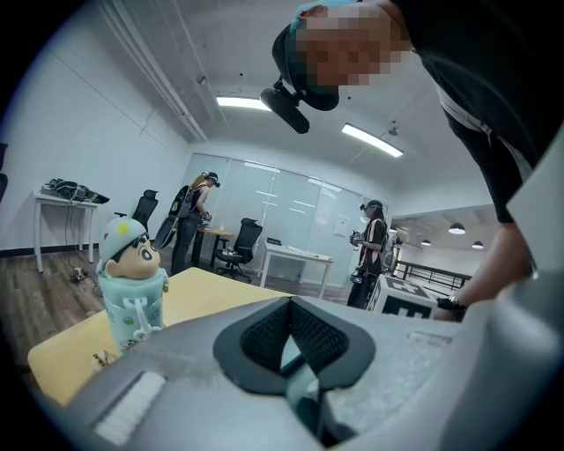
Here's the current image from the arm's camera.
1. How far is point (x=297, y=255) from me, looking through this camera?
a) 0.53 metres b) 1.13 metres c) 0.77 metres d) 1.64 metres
d) 1.64 metres
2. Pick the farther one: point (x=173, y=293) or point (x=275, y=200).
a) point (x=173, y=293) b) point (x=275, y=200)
b) point (x=275, y=200)
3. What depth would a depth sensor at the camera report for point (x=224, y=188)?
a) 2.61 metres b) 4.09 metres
a) 2.61 metres
